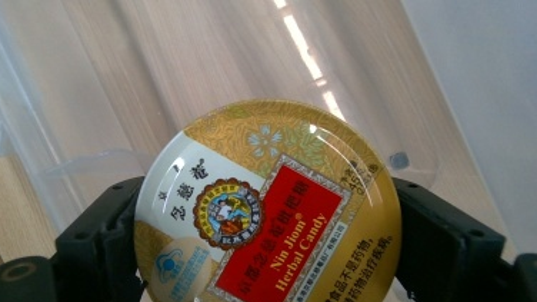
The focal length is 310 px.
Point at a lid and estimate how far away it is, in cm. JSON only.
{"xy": [269, 211], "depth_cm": 7.3}
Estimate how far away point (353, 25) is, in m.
0.195
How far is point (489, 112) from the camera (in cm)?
19.9
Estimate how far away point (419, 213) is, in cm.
7.3
